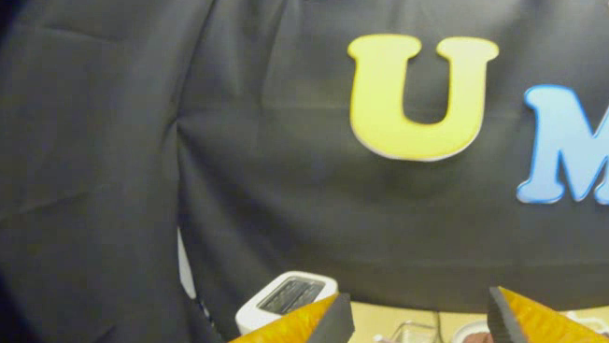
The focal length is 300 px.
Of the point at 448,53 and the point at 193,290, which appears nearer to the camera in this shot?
the point at 448,53

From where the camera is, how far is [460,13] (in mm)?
591

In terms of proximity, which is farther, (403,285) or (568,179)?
(403,285)

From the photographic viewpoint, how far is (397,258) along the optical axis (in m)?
0.683

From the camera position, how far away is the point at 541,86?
504 mm

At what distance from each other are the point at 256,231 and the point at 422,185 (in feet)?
1.591

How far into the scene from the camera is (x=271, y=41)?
0.779 metres

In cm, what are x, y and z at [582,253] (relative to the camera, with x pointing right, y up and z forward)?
(65.3, -25.1, 46.9)

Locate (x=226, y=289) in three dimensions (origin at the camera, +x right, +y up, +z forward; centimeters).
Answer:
(-29.1, -42.8, 91.4)

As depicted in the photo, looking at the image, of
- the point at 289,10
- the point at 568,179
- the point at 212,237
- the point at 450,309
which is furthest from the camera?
the point at 212,237

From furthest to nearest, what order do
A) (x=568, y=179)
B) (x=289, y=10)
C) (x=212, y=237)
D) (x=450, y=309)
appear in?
(x=212, y=237) > (x=289, y=10) > (x=450, y=309) > (x=568, y=179)

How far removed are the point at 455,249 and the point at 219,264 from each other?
0.710m

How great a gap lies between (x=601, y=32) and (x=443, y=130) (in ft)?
1.930

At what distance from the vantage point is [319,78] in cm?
71.6

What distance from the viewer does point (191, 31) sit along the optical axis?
2.746 feet

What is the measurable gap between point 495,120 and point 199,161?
2.687ft

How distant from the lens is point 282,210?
790mm

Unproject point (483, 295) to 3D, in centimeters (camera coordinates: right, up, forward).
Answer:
(42.5, -37.5, 60.2)

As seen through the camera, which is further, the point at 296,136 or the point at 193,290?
the point at 193,290

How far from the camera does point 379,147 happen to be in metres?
0.661

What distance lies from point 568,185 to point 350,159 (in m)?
0.533

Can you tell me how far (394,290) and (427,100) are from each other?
555 millimetres

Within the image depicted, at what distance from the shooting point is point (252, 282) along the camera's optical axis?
865mm
